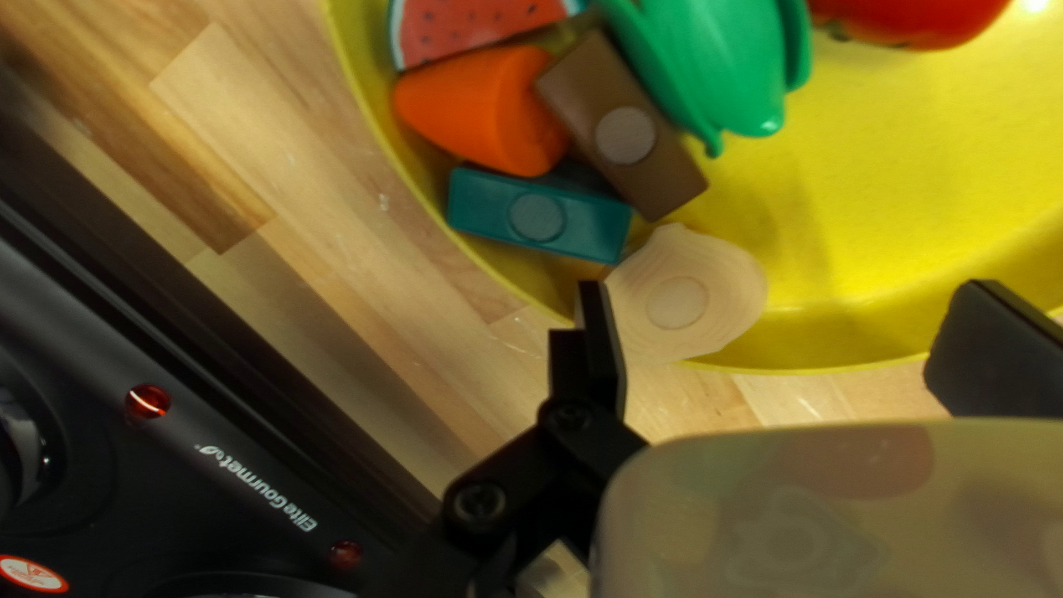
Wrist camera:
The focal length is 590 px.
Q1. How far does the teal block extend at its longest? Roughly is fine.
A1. 5 centimeters

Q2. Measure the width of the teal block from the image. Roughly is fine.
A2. 2 centimeters

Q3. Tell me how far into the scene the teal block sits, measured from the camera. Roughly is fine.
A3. 17 centimeters

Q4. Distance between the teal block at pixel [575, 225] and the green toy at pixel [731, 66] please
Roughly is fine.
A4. 6 centimeters

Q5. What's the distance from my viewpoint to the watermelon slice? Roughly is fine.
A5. 14 centimeters

